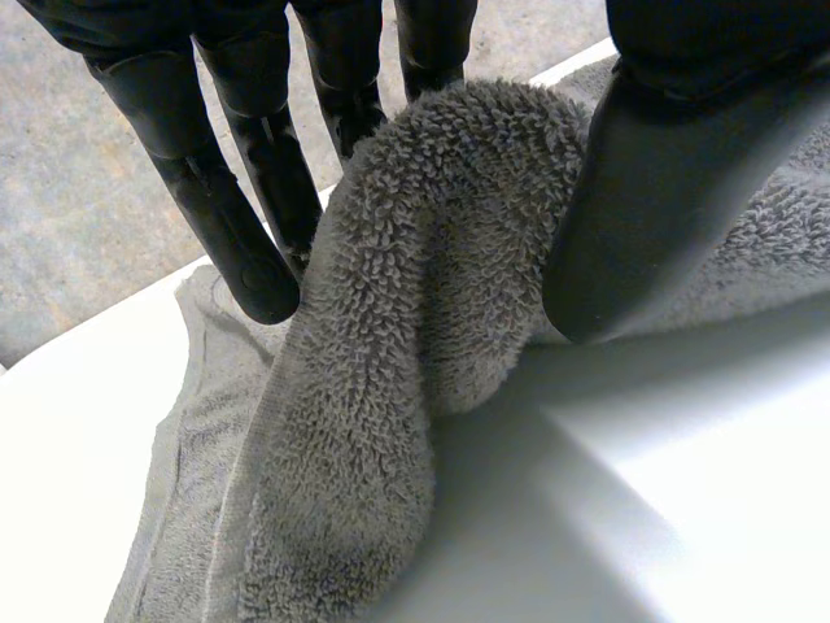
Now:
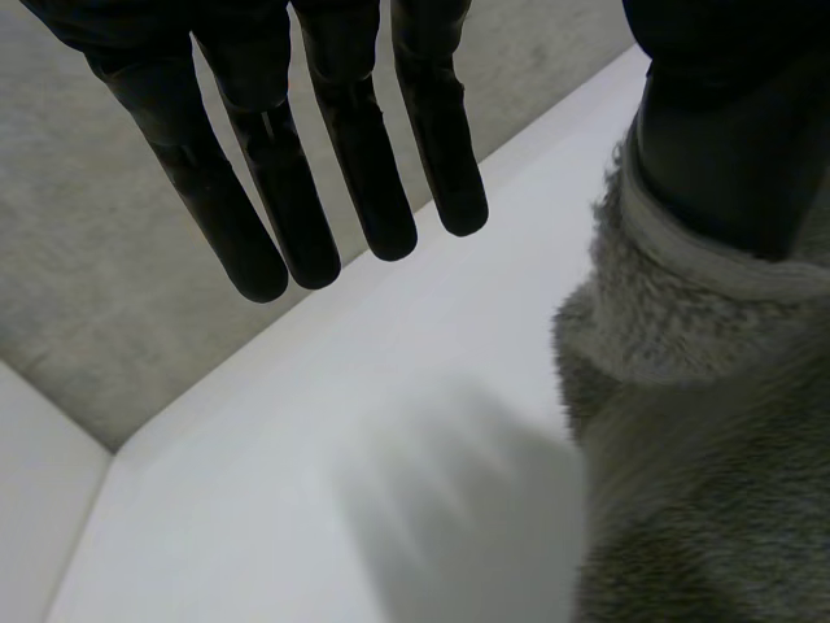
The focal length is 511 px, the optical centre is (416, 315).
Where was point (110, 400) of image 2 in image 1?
[10, 316]
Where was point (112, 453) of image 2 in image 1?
[6, 368]
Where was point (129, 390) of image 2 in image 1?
[30, 309]
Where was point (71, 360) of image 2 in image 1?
out of view
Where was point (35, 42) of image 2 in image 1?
out of view
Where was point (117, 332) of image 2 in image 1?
[23, 252]
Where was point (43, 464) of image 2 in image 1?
out of view
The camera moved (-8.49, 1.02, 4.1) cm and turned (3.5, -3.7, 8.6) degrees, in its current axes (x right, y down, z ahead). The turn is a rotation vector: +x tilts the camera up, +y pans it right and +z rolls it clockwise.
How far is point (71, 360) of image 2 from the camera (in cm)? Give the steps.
Match in image 1: out of view, so can't triangulate
Depth by eye ≈ 59.6 cm
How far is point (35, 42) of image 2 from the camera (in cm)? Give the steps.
Match in image 1: out of view, so can't triangulate
Depth by eye ≈ 52.3 cm
